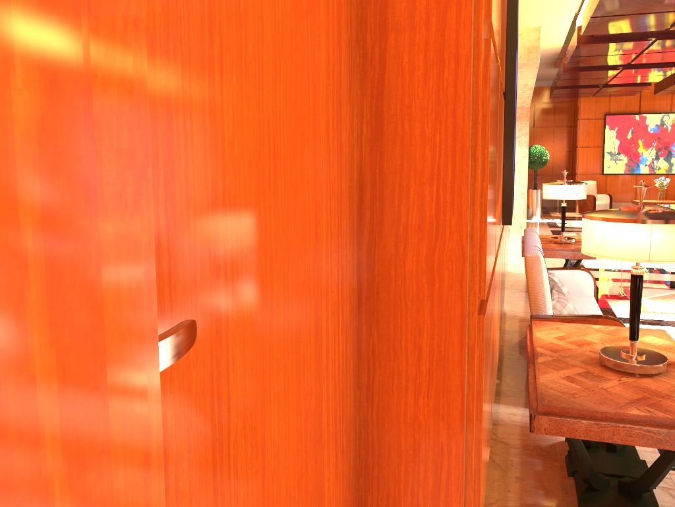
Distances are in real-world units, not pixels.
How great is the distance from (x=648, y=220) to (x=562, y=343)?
865 mm

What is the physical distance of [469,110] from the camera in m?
1.61

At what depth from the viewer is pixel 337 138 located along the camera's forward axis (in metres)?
1.53

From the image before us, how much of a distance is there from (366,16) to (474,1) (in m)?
0.30

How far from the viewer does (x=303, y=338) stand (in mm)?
1319

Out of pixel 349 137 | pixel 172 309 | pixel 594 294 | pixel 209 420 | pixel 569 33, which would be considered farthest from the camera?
pixel 569 33

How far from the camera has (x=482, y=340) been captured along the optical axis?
1744 mm

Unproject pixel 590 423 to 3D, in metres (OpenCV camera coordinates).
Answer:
(0.90, 0.69, 2.08)

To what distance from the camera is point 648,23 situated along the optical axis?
7.60m

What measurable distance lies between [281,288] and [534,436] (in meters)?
2.55

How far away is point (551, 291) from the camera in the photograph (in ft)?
13.6

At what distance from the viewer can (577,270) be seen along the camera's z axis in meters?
4.98

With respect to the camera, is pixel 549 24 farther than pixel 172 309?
Yes

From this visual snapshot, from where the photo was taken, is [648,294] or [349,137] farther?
[648,294]

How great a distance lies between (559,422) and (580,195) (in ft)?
15.2

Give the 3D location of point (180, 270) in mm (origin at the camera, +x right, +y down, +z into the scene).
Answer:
(-222, 57, 825)

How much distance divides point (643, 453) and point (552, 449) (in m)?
0.46

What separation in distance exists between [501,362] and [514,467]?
61.4 inches

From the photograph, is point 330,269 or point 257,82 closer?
point 257,82

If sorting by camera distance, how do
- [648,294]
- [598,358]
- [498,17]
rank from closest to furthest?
[498,17] < [598,358] < [648,294]

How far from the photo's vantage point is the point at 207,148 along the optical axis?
888 mm

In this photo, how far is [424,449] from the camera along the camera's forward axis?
175cm

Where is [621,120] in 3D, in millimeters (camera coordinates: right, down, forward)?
(8140, -3140, 16755)
